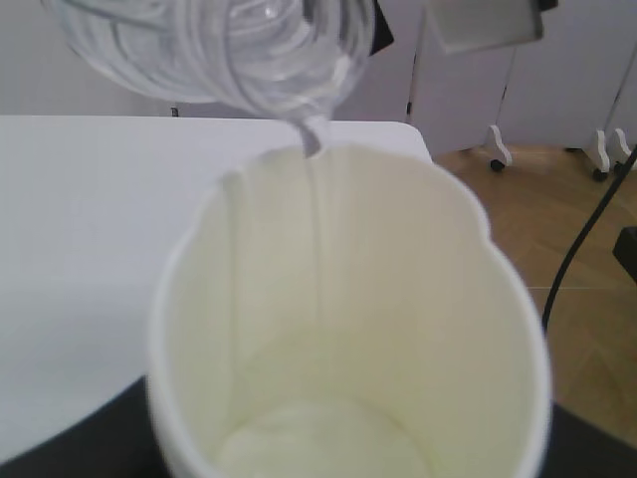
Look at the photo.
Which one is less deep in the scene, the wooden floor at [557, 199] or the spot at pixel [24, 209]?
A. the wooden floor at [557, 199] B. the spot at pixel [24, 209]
B
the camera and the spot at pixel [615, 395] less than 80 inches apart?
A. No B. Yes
B
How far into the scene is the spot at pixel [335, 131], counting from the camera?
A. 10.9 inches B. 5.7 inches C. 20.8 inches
C
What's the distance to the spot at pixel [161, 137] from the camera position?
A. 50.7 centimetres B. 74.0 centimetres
A
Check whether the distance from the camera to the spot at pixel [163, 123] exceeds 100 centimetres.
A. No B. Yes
A
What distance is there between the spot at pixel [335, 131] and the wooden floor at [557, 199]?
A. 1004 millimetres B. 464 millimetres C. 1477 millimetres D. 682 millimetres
C
